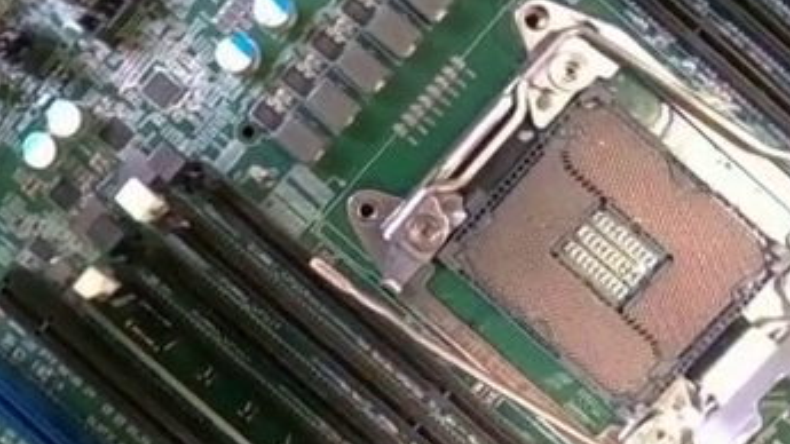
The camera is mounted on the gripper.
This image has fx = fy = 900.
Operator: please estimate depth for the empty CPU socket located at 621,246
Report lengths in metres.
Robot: 0.199 m
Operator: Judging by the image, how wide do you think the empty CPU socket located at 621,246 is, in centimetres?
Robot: 5.9 cm
